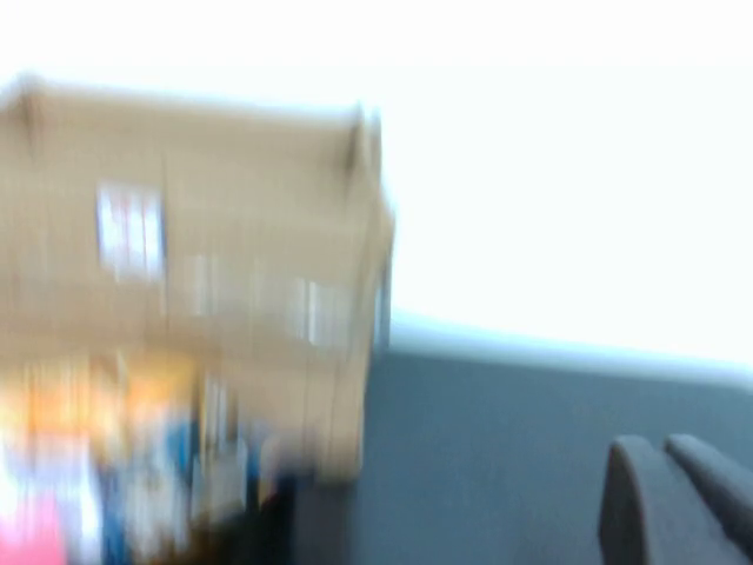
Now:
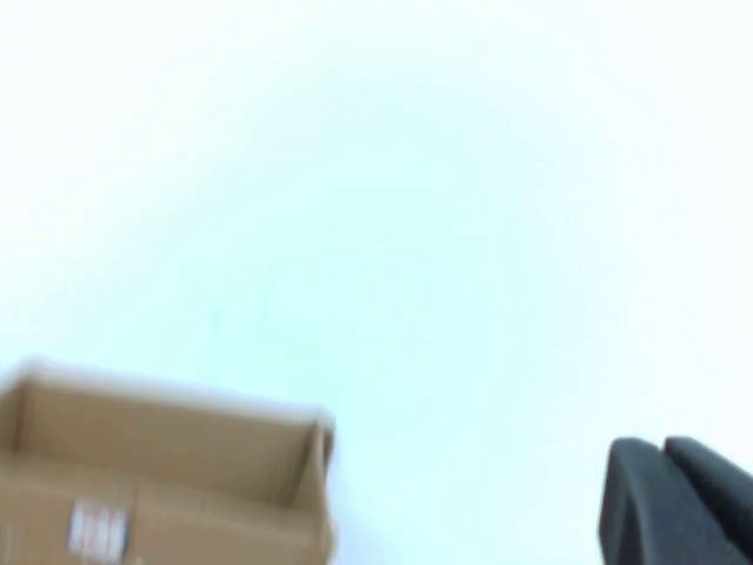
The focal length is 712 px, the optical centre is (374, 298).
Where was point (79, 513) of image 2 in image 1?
[106, 202]
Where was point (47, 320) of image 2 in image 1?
[37, 20]
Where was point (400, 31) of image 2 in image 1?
out of view
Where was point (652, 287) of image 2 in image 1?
out of view
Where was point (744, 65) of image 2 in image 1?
out of view
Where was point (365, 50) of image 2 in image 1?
out of view
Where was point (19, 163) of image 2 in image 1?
out of view
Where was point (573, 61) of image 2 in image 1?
out of view
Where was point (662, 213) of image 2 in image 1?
out of view
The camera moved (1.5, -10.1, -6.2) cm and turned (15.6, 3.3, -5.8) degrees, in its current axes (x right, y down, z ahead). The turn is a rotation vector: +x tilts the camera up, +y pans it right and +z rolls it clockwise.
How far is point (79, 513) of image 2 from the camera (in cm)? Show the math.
Match in image 1: (106, 202)
Lens distortion: small
Without the rotation = (106, 202) rotated by (-15.6, -3.3, 5.8) degrees = (61, 367)
Disparity in y = 367 − 513 = -146 px
Pixels from centre = 367 − 298 = 69 px
Depth = (focal length × move down − pixels from centre × move ahead) ÷ disparity = (712 × (-10.1) − 69 × (-6.2)) ÷ (-146) = (-7191.2 − (-427.8)) ÷ (-146) = -6763.4 ÷ (-146) = 46.3 cm
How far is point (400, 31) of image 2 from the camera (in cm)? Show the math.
Match in image 1: out of view, so can't triangulate
Estimated depth ≈ 56.5 cm
